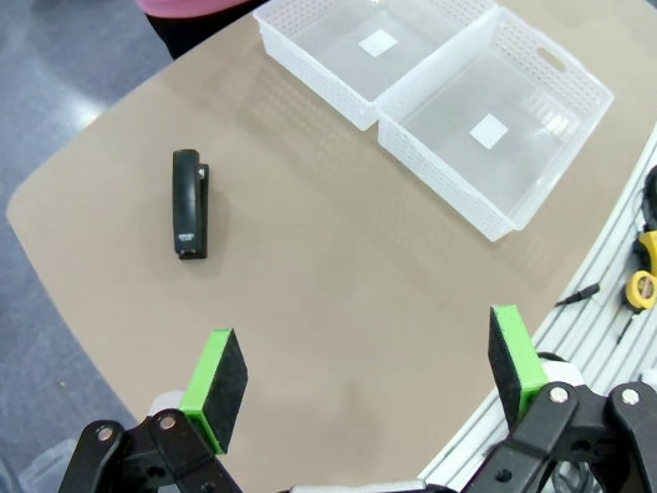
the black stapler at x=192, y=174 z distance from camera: 479mm.
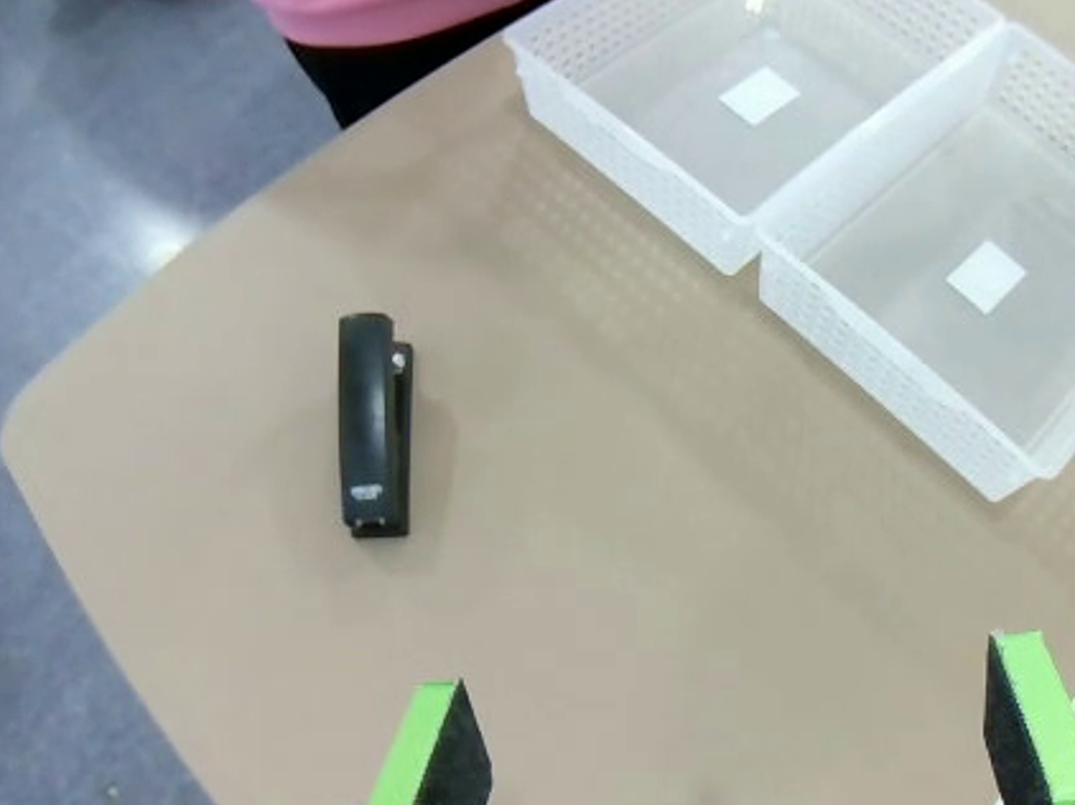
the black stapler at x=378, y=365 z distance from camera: 479mm.
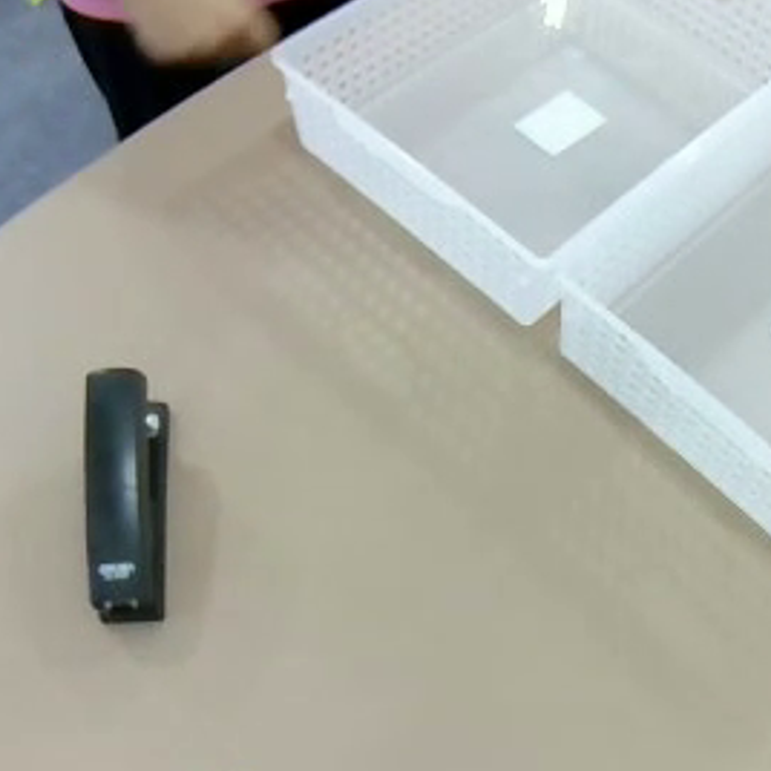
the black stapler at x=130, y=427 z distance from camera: 479mm.
